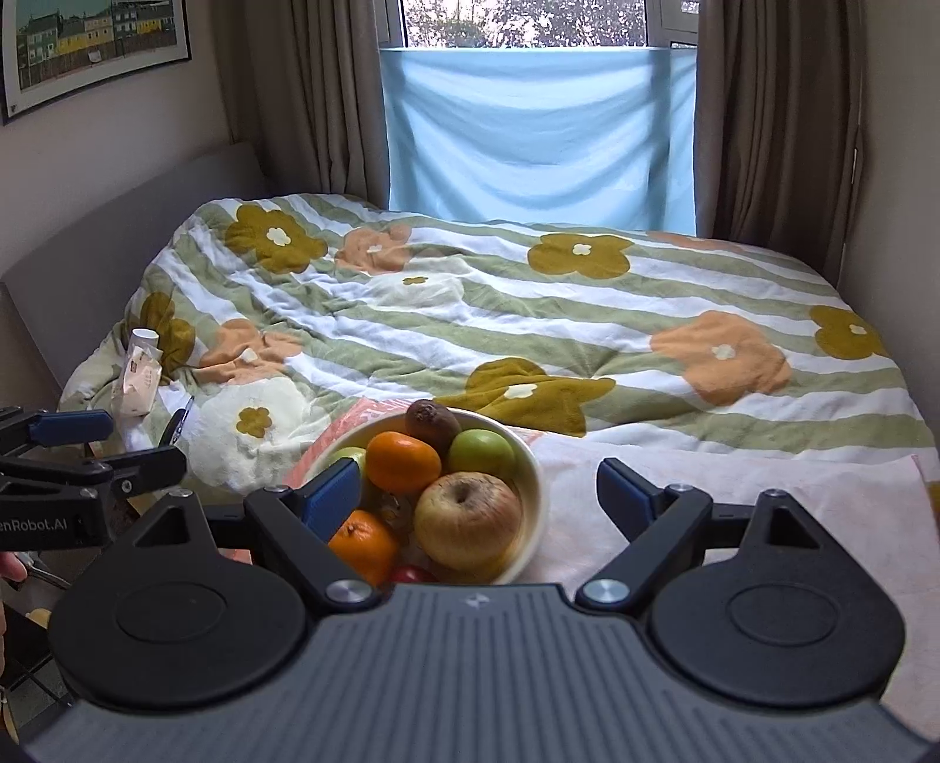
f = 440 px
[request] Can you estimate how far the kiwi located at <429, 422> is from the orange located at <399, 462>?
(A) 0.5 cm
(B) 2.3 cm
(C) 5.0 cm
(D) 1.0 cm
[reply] (C) 5.0 cm
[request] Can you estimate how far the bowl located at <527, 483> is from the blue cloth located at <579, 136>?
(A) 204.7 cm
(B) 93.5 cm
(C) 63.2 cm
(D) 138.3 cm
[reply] (D) 138.3 cm
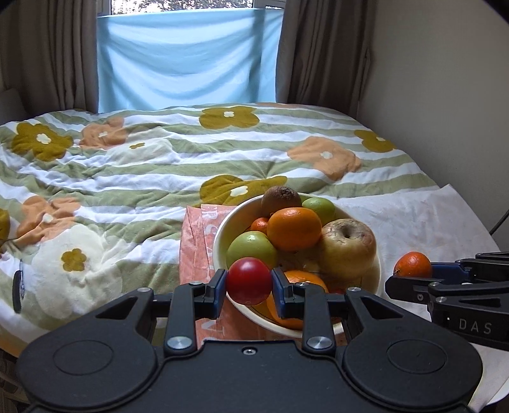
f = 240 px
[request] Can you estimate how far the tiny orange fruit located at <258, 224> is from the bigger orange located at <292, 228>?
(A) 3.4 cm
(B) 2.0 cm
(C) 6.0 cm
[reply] (C) 6.0 cm
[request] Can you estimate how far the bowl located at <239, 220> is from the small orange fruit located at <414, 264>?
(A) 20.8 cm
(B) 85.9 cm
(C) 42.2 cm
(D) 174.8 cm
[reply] (A) 20.8 cm
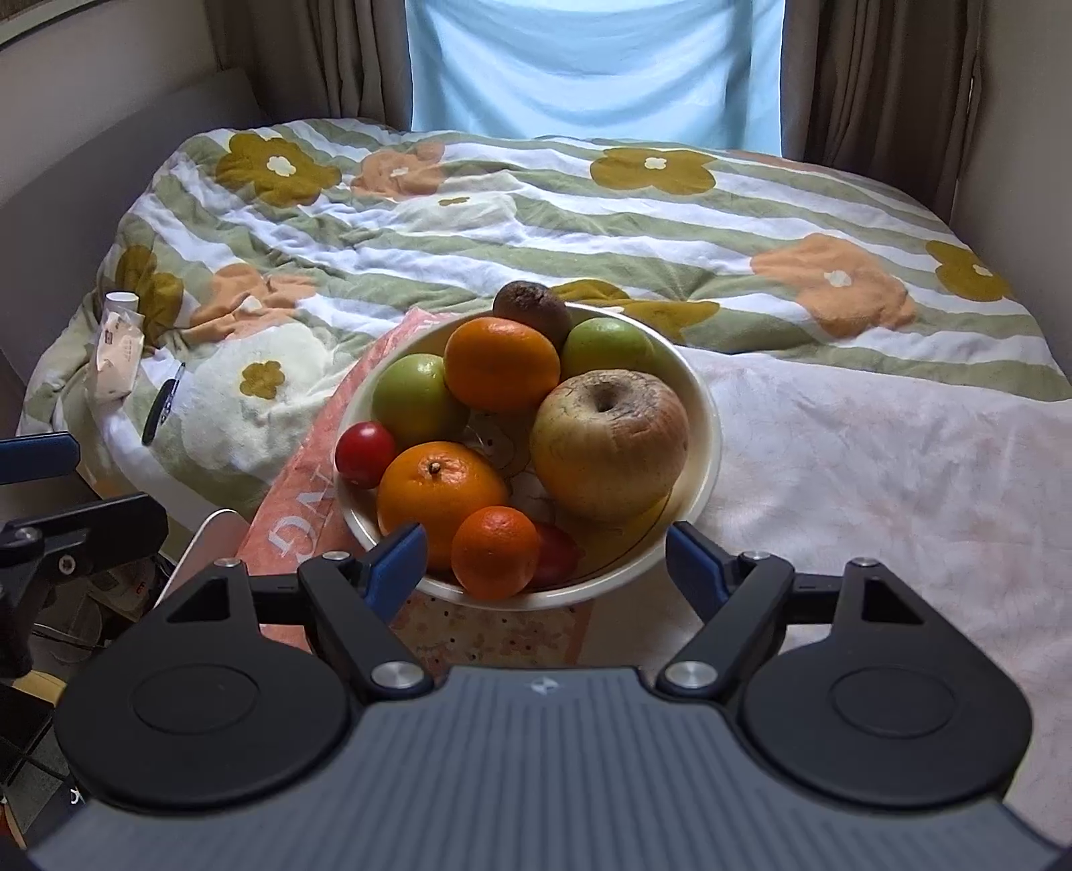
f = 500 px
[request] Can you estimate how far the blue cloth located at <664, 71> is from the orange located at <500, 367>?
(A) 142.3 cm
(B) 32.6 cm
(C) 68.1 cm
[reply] (A) 142.3 cm
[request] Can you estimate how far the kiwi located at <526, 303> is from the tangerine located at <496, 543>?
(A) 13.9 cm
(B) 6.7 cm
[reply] (A) 13.9 cm
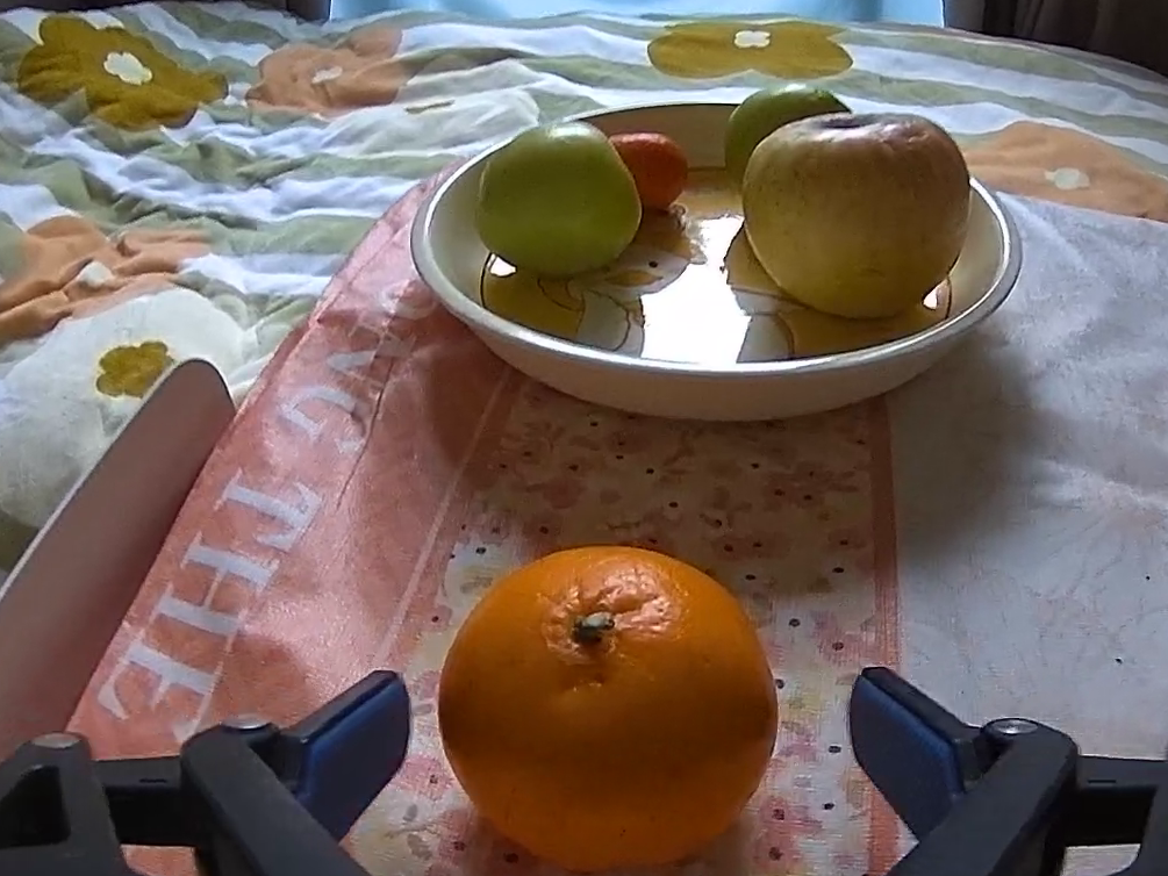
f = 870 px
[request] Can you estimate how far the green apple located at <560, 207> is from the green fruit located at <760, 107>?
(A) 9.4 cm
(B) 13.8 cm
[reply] (A) 9.4 cm
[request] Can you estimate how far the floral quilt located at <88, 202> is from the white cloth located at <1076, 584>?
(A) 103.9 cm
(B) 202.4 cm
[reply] (A) 103.9 cm
